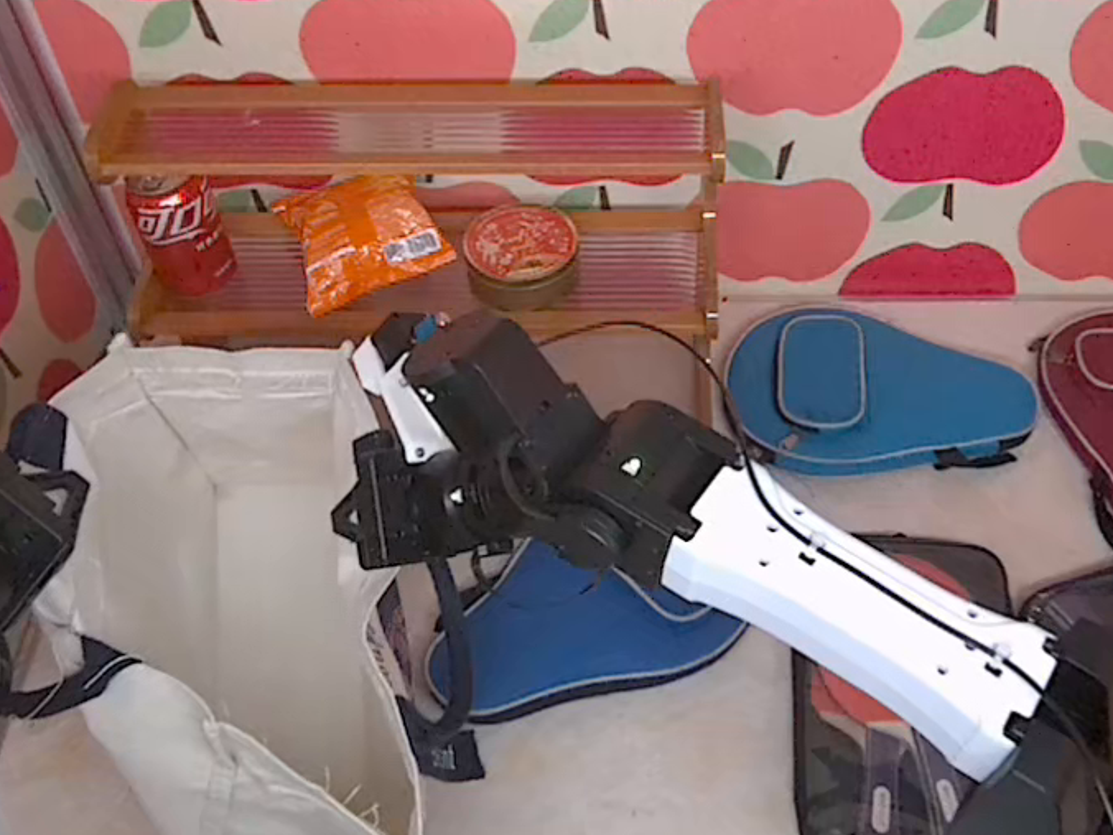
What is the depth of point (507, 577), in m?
1.005
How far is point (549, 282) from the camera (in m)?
0.997
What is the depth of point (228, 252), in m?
1.023
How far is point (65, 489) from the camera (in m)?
0.725
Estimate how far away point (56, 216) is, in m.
1.140
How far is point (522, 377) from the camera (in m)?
0.604
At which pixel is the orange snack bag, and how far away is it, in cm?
(361, 236), 100.6 cm
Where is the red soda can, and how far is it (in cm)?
(178, 223), 95.7 cm
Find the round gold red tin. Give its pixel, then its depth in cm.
(517, 259), 100.3 cm
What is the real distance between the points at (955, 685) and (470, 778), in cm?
46.6
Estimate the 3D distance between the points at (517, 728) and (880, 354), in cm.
49.0
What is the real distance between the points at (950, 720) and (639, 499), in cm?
17.4
